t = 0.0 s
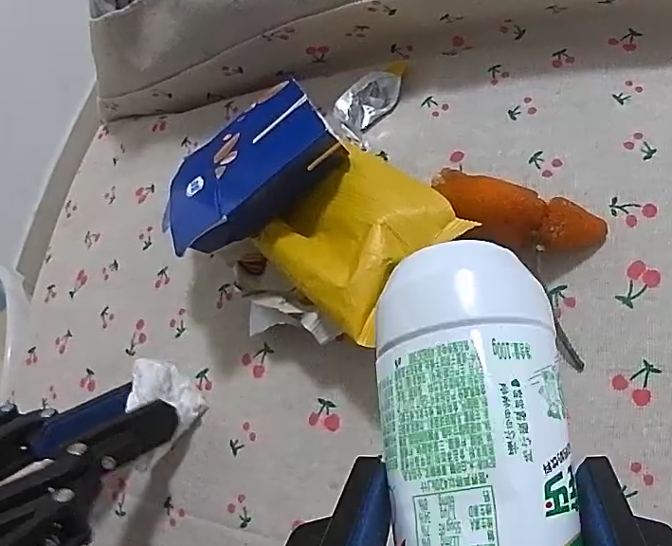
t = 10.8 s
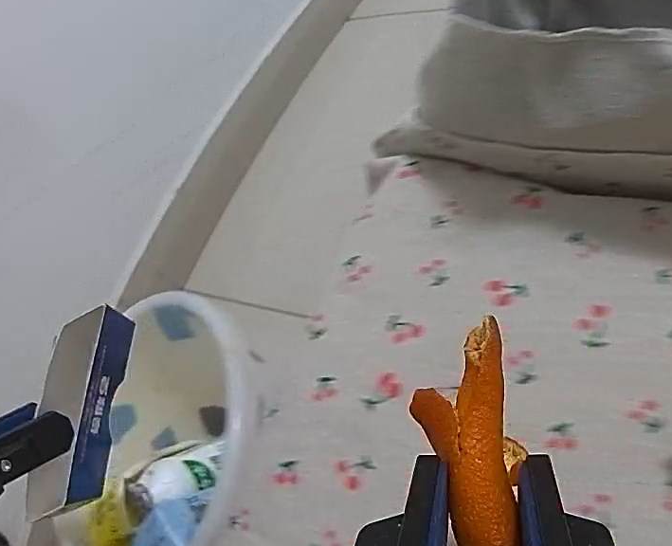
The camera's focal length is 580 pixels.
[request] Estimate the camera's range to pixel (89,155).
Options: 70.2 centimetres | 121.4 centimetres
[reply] 70.2 centimetres
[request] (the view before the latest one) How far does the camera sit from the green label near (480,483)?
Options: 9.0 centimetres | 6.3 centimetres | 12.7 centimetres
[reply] 9.0 centimetres
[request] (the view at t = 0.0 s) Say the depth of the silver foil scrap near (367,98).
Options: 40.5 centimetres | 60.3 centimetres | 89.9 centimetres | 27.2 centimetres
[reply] 27.2 centimetres
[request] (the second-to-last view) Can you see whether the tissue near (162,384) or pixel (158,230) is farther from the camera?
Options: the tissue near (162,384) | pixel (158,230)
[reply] pixel (158,230)
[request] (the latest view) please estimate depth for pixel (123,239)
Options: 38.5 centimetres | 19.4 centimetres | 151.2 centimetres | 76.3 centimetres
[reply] 76.3 centimetres
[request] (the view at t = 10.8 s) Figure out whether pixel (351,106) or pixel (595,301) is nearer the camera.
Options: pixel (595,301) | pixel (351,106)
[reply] pixel (595,301)
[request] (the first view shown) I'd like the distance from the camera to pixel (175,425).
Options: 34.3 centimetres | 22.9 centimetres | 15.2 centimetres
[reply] 22.9 centimetres
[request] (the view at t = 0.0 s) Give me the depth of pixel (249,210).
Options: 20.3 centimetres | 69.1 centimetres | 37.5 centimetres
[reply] 20.3 centimetres
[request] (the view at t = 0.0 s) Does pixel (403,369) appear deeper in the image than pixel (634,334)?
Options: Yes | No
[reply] No
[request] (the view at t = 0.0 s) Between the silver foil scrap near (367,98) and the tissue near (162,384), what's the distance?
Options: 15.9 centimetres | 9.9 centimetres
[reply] 15.9 centimetres
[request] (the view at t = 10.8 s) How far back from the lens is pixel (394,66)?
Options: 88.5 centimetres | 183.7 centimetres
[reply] 88.5 centimetres
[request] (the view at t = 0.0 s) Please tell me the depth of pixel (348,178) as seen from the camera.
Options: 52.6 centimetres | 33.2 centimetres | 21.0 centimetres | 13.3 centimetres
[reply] 21.0 centimetres
